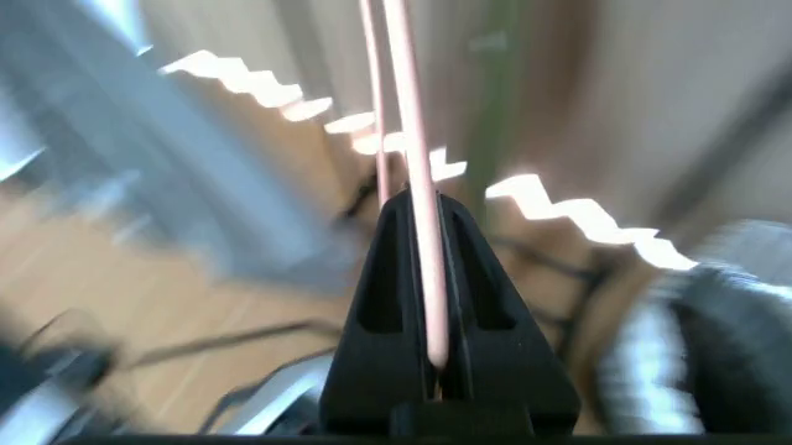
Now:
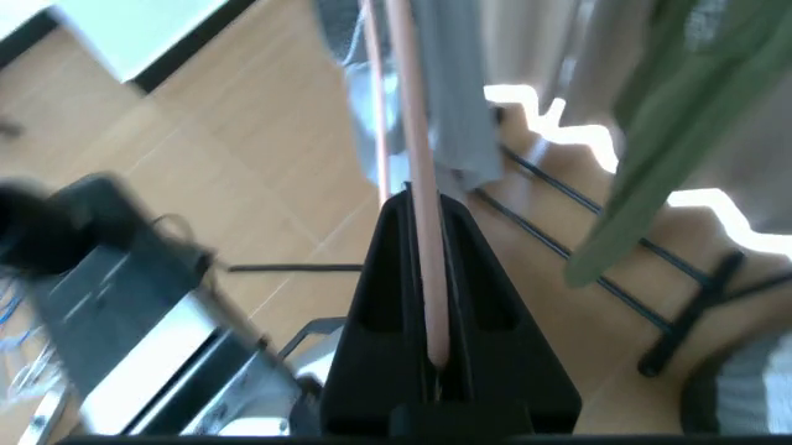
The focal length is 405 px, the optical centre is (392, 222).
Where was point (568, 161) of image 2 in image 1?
[453, 192]
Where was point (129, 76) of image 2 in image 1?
[10, 172]
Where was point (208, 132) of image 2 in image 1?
[103, 219]
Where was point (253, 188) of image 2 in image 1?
[157, 268]
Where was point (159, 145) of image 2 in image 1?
[48, 240]
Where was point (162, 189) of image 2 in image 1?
[56, 286]
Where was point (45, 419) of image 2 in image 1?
out of view
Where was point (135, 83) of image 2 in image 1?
[17, 178]
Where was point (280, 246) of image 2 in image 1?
[192, 322]
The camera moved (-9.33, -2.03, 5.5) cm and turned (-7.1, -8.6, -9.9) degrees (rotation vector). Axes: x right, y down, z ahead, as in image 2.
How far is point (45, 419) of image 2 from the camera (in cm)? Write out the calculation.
Same point in image 1: out of view, so can't triangulate
Depth by eye: about 120.3 cm
